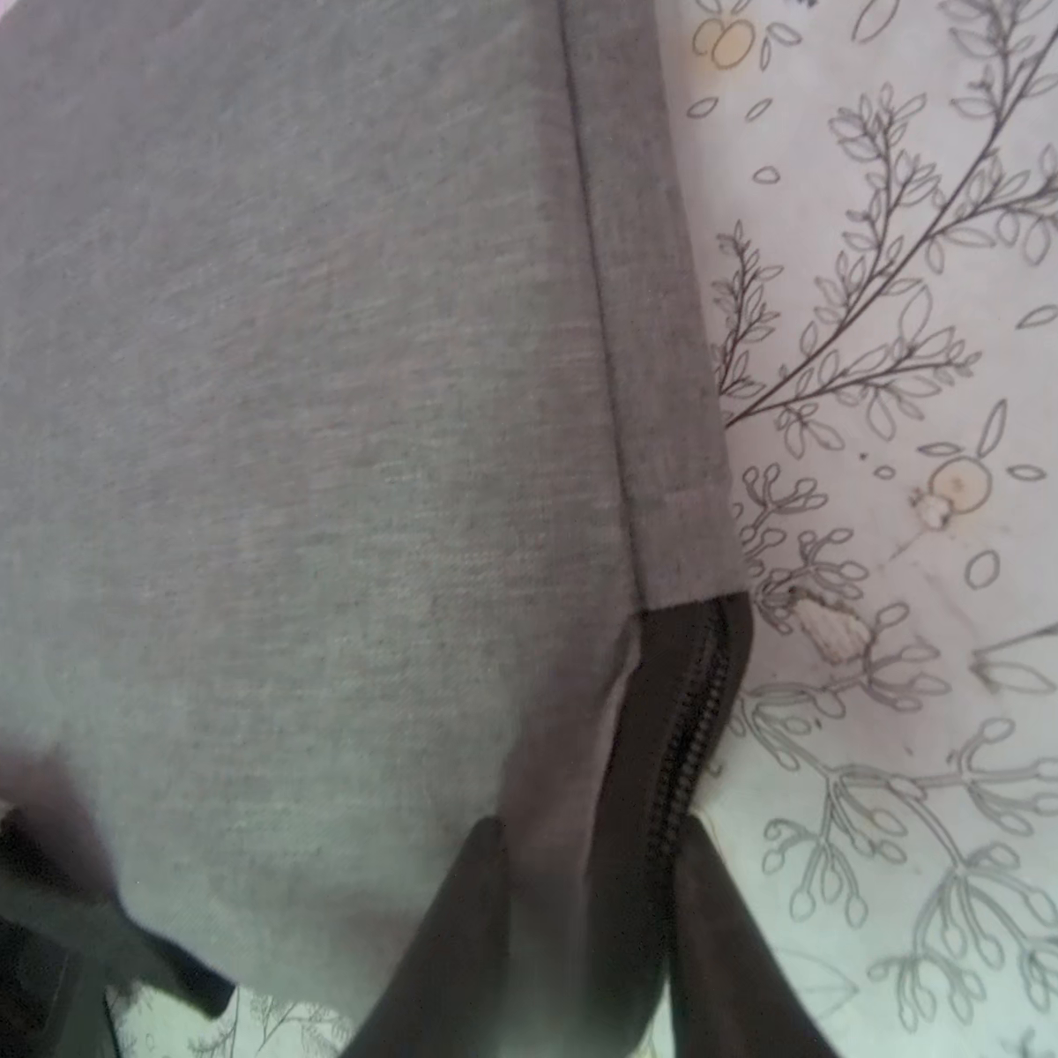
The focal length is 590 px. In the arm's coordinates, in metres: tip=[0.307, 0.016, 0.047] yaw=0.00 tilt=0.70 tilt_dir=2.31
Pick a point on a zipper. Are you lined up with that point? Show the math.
Zipper: pixel (689, 724)
Going straight down, the gripper lands at: (587, 863)
Error right in the picture: about 0.014 m
Error up in the picture: about 0.021 m
Picture right, in the arm's axes = (cos(yaw), sin(yaw)) = (cos(0.00), sin(0.00)) = (1.000, 0.000)
Picture up, in the arm's axes = (-sin(yaw), cos(yaw)) = (0.000, 1.000)
Move = error right * picture right + error up * picture up = 0.014 * (1.000, 0.000) + 0.021 * (0.000, 1.000) = (0.014, 0.021) m
New position = tip + move = (0.307, 0.016) + (0.014, 0.021) = (0.321, 0.037) m
Distance to move = sqrt(0.014^2 + 0.021^2) = 0.025 m
Lined up (within 0.02 m)? 0.025 >= 0.02, so no
